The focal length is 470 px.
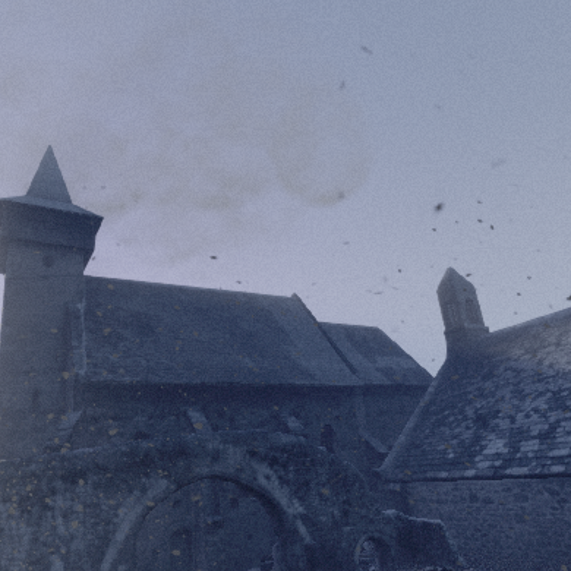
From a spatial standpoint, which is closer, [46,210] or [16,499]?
[16,499]

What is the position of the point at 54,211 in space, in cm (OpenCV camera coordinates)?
(-1032, -321, 2034)

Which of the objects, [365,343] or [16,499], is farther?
[365,343]

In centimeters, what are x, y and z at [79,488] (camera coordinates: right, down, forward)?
(-539, 532, 1152)

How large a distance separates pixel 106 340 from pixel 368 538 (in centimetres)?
1216

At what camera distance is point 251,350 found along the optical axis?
21.9 m

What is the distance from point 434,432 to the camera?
20.2 meters

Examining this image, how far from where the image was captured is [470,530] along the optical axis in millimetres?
16474

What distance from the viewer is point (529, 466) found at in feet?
49.8

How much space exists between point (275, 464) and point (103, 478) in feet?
17.0

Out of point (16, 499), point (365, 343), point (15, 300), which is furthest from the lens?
point (365, 343)

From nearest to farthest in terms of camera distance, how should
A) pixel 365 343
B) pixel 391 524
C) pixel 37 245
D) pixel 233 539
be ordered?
pixel 391 524 < pixel 233 539 < pixel 37 245 < pixel 365 343

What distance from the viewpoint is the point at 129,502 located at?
1196 cm

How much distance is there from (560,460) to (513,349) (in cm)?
746

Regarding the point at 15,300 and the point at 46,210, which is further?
the point at 46,210

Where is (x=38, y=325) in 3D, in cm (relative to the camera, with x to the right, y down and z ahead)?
(-1019, 172, 1845)

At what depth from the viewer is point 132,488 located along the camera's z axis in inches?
477

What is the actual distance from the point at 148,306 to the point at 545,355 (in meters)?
17.2

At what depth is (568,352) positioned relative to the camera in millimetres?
18660

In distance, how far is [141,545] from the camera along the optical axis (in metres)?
15.2

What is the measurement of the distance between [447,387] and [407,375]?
3.73 m

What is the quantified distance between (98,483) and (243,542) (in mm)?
7810

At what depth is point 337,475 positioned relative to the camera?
15121 mm
